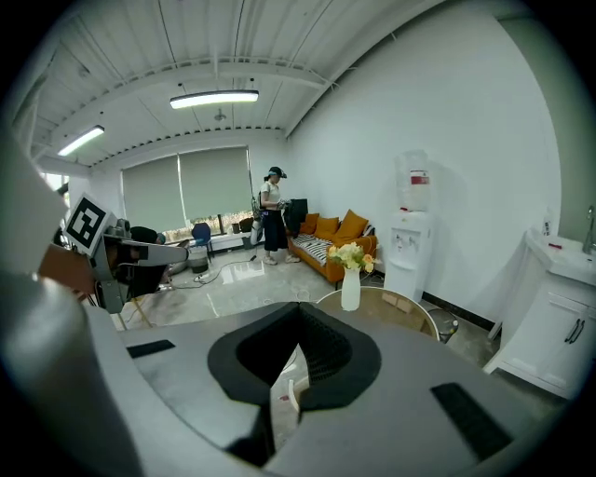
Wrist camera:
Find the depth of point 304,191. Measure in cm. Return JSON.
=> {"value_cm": 313.3}
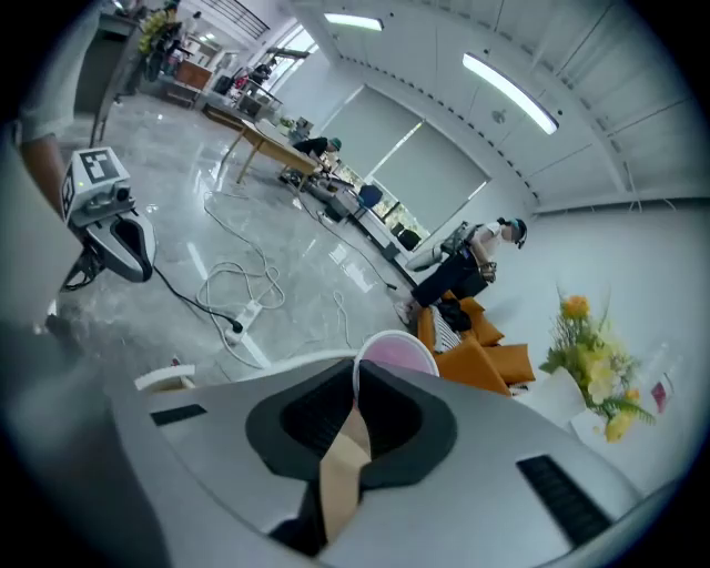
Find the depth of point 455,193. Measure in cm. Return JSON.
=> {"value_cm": 276.0}
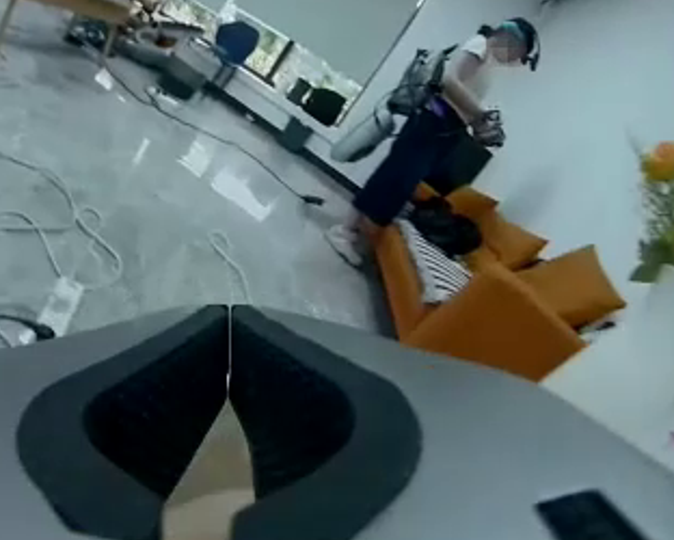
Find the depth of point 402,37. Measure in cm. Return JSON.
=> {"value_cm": 276.8}
